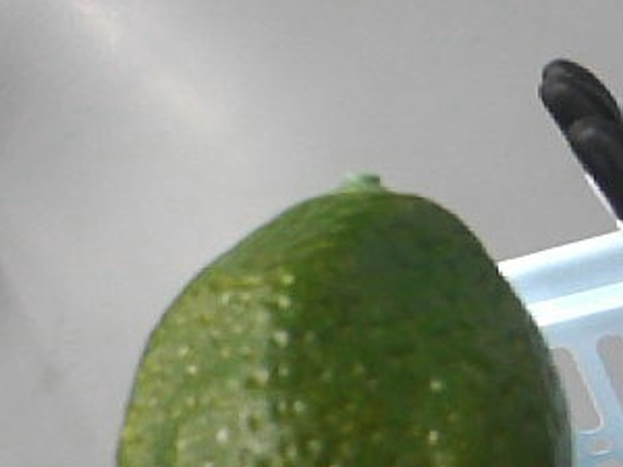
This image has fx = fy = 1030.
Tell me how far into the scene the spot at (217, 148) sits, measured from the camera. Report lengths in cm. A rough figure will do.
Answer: 175 cm.
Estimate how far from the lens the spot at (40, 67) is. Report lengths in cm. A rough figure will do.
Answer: 224 cm.
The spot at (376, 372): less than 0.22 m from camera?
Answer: Yes.
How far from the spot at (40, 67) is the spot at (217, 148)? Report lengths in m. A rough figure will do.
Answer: 0.67 m.
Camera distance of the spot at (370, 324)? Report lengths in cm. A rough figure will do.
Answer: 10 cm.
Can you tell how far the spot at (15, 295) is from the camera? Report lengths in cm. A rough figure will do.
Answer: 180 cm.
